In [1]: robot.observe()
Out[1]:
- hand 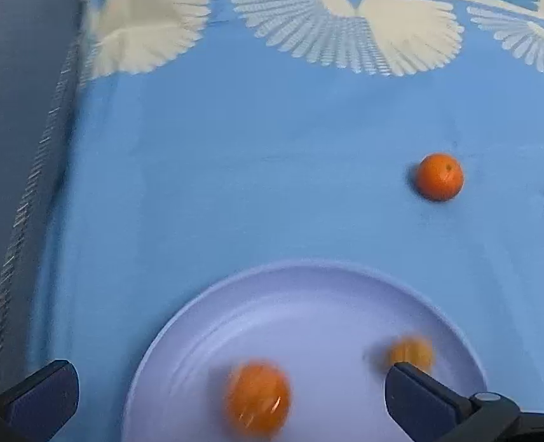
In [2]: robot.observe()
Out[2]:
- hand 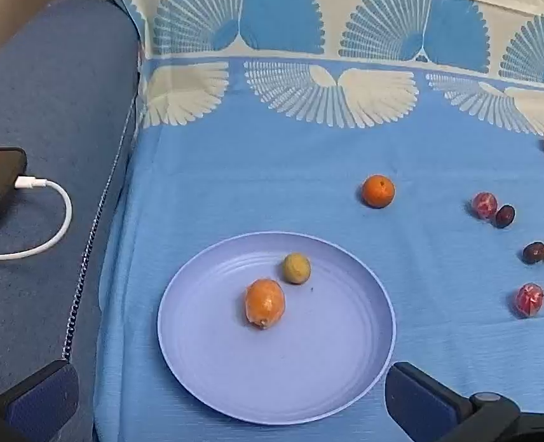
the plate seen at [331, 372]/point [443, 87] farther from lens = point [443, 87]
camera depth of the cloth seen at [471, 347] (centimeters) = 40.4
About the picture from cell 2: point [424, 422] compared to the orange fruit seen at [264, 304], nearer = point [424, 422]
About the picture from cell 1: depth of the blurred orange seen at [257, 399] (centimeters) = 22.5
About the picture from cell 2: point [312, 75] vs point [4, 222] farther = point [312, 75]
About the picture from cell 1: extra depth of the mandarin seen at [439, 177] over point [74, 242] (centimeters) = 5.2
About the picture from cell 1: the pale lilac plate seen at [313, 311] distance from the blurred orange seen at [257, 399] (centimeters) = 7.7
